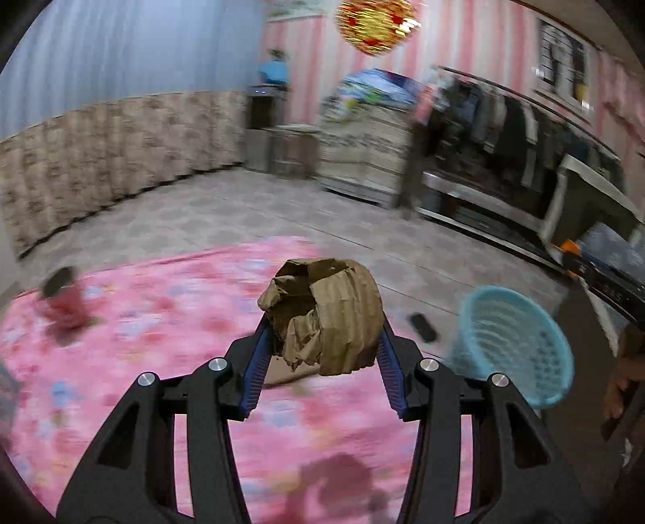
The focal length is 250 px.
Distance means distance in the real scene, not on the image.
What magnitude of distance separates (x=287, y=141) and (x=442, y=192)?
1678mm

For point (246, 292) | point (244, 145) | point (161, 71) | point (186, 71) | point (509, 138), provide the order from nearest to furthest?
point (246, 292) < point (509, 138) < point (161, 71) < point (186, 71) < point (244, 145)

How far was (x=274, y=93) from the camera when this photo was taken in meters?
2.211

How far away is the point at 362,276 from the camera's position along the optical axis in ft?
0.349

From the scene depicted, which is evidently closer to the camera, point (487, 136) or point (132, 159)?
point (487, 136)

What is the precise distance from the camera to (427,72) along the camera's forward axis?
170.3 cm

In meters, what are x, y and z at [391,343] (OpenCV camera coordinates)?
(0.027, 0.033, 0.089)

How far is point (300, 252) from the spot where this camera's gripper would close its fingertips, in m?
0.327

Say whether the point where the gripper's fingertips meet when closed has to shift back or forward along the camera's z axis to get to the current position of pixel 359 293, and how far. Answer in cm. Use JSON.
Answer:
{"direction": "back", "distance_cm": 2.8}

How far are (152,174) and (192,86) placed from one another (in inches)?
38.38

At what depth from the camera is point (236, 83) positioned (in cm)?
219.6

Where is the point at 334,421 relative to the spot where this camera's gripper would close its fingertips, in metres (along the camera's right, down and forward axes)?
(0.012, 0.123, 0.071)

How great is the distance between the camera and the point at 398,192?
6.589ft

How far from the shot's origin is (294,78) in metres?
2.284

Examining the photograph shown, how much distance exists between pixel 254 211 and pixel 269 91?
4.991 feet

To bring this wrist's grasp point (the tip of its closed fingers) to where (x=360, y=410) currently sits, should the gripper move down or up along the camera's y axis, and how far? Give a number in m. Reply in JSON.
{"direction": "down", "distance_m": 0.119}

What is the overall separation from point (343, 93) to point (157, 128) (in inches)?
68.29

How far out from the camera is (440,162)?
1.630 metres

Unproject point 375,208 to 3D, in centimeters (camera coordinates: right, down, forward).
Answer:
(44.9, -40.5, 205.5)

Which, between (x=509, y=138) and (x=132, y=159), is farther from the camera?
(x=132, y=159)

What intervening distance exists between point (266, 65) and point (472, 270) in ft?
9.223

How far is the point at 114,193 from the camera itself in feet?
5.264

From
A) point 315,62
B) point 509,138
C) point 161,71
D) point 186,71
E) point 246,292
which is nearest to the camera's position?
point 246,292

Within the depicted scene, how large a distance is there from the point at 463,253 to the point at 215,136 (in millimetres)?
2665

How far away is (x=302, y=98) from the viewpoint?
2.364 meters

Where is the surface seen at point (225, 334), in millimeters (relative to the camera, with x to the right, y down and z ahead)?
(-118, 94, 278)
